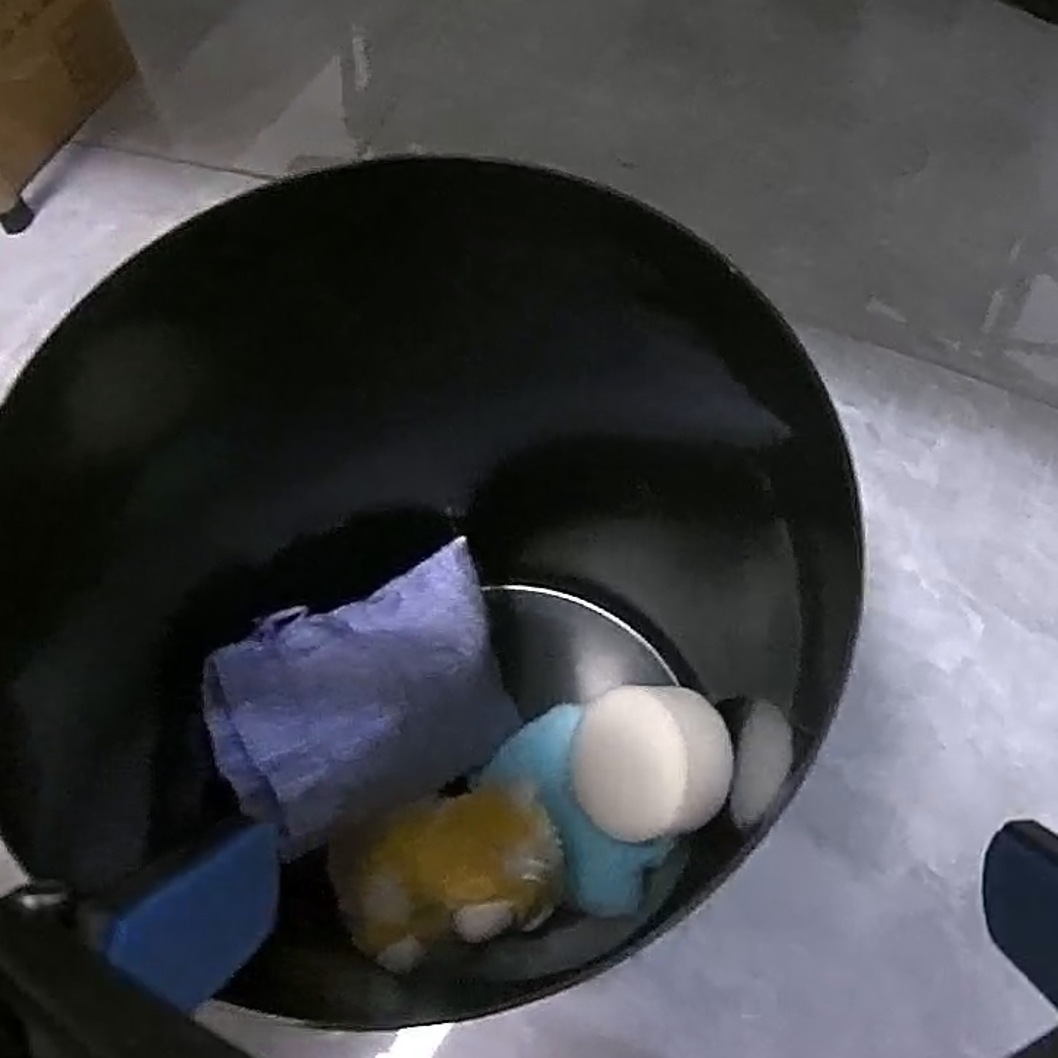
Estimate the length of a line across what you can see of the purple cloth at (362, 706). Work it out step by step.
Physical size ≈ 8.2 cm
Endpoints: (324, 613), (403, 804)
Size in the image = sqrt((403 - 324)^2 + (804 - 613)^2) = 207 px
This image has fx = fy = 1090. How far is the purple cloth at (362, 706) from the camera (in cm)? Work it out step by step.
Distance = focal length * physical size / size in the image = 1090 * 8.2 / 207 = 43.2 cm
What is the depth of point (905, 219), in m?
0.623
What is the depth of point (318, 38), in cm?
68.7
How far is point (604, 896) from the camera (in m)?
0.437
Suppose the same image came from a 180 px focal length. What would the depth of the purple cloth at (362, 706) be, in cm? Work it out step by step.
Distance = focal length * physical size / size in the image = 180 * 8.2 / 207 = 7.1 cm
